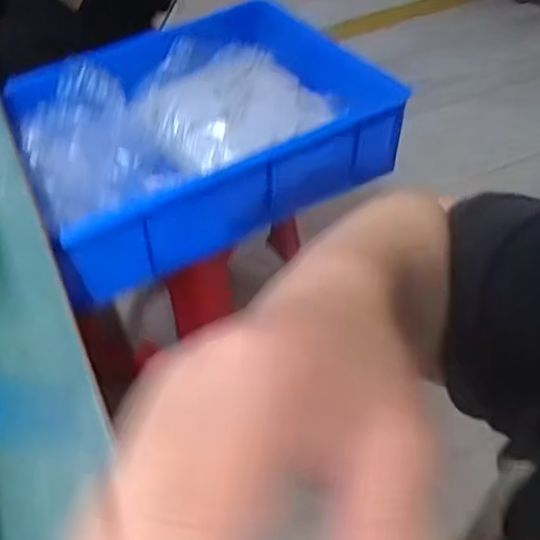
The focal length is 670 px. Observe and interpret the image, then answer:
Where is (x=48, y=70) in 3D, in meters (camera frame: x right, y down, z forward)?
(-0.323, -0.290, 0.930)

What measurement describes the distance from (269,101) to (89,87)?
266mm

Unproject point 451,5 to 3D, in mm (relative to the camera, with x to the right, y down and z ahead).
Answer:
(538, -801, 2053)

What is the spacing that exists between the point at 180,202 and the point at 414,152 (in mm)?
1181

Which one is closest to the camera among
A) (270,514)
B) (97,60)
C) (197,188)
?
(270,514)

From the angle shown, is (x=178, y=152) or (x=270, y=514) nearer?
(x=270, y=514)

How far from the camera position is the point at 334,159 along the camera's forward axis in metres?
0.909

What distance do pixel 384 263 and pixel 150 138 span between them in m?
0.787

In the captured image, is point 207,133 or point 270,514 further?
point 207,133

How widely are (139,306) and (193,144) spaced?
1.736 feet

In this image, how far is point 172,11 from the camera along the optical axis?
133.4cm

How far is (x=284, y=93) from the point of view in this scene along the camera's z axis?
1008mm

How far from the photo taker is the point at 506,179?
1.750 metres

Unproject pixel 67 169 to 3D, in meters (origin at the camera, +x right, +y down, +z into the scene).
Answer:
(-0.276, -0.137, 0.882)

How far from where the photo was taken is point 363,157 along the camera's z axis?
0.924 meters

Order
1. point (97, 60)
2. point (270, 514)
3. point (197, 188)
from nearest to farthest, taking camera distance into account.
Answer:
1. point (270, 514)
2. point (197, 188)
3. point (97, 60)

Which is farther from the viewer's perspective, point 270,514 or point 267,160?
point 267,160

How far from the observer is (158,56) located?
3.450 ft

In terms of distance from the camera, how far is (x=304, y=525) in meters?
0.133

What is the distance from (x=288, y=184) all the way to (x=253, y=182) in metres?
0.055

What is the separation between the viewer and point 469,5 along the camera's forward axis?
1.992m

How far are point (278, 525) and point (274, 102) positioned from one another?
0.919m

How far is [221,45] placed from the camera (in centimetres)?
109.0
